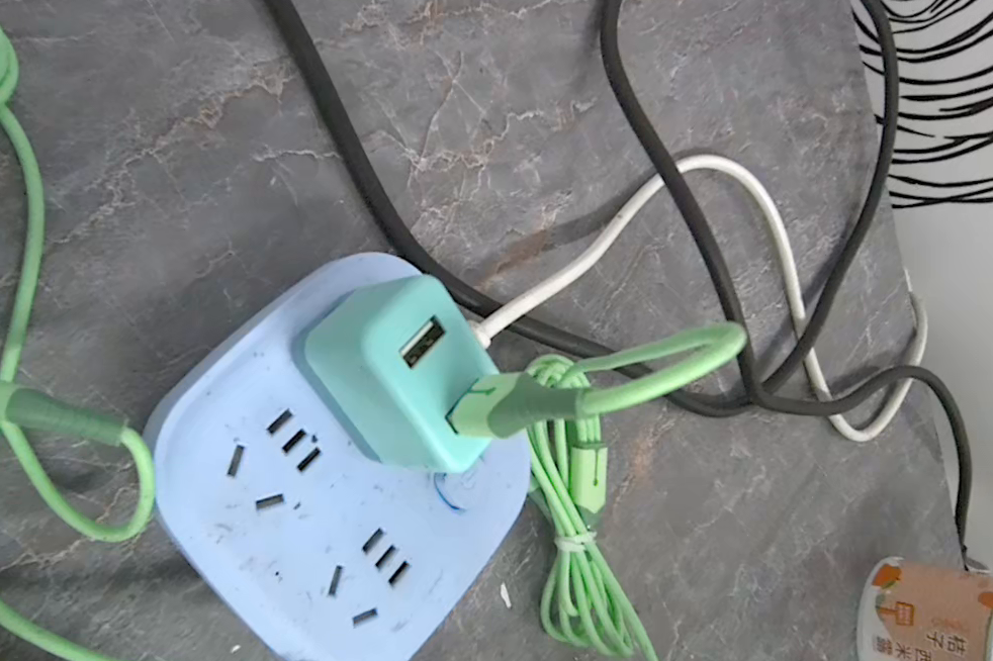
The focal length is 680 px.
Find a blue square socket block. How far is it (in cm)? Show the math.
Position in the image: (341, 547)
Edge pixels: (231, 334), (460, 596)
Apparent size = sqrt((460 - 231)**2 + (596 - 334)**2) = 348 px
True size ~ 9.9 cm
Distance from the camera = focal length * true size / apparent size = 680 * 9.9 / 348 = 19.3 cm
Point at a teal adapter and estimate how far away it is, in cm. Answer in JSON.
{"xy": [394, 357], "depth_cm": 14.6}
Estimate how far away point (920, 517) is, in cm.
41.6
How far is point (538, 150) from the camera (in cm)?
27.0
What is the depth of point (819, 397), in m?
0.356
